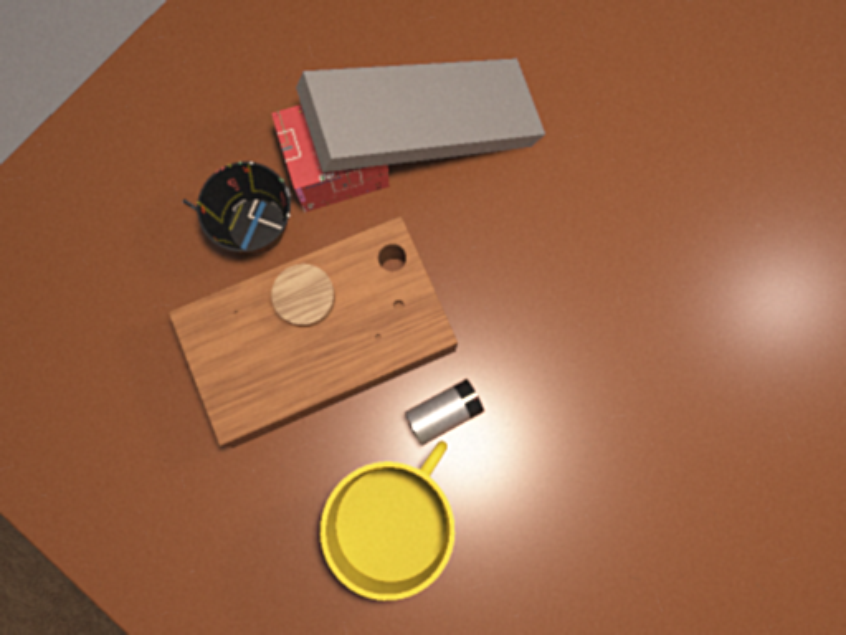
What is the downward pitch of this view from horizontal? About 79°
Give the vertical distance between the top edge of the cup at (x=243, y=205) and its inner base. About 5.4 cm
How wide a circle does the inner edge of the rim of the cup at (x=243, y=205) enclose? About 7.5 cm
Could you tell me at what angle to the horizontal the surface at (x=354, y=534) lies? About 0°
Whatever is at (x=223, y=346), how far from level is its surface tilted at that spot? About 0°
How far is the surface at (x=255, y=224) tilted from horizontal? About 0°
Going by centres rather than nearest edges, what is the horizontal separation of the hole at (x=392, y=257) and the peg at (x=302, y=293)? About 8.0 cm
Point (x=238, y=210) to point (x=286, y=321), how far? About 13.2 cm
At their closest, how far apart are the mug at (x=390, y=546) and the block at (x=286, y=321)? About 6.3 cm
